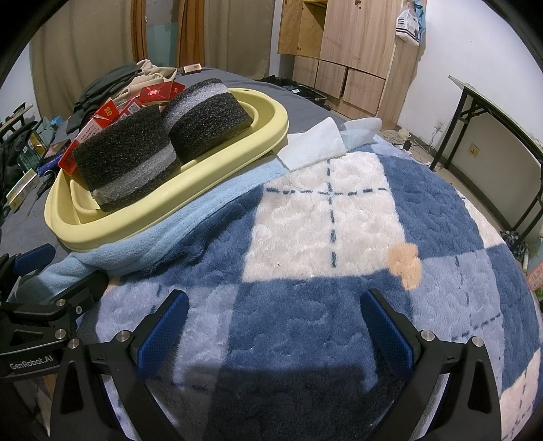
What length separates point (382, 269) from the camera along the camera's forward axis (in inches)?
4.48

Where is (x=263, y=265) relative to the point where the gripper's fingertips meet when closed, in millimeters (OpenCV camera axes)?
(-8, -17, -12)

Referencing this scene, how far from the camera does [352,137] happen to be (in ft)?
0.612

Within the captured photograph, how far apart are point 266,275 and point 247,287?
13mm

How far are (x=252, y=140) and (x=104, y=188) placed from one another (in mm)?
106

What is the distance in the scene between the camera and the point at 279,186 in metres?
0.145

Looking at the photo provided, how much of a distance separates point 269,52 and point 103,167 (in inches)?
93.56

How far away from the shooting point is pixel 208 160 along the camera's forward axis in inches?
4.90

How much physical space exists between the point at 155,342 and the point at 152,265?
0.189 feet

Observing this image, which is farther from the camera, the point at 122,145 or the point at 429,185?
the point at 429,185

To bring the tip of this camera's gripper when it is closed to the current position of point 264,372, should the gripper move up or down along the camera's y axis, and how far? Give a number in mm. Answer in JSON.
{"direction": "down", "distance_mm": 29}

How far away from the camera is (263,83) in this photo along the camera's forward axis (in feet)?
1.167

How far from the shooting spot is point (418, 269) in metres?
0.111

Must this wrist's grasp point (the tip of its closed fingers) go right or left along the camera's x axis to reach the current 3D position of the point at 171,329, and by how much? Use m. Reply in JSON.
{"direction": "left", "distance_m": 0.050}

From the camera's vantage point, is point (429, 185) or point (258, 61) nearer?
point (429, 185)

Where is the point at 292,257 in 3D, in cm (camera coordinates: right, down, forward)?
(1.0, 1.5, 12.1)

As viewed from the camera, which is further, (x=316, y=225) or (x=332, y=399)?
(x=316, y=225)

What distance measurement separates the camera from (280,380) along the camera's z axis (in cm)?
7.9

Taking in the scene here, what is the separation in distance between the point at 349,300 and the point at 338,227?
0.161 feet

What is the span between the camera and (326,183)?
15.8 centimetres

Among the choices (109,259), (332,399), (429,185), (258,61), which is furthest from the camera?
(258,61)

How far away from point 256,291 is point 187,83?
0.522m

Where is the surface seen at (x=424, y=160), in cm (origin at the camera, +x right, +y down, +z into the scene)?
(111.7, -53.3, 122.1)

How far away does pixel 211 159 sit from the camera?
125mm

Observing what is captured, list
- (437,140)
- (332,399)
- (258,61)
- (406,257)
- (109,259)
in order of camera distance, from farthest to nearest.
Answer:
(258,61)
(437,140)
(406,257)
(109,259)
(332,399)

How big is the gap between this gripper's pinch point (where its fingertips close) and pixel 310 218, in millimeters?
50

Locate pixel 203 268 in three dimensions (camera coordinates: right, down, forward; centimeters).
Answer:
(-4.2, 2.2, 11.7)
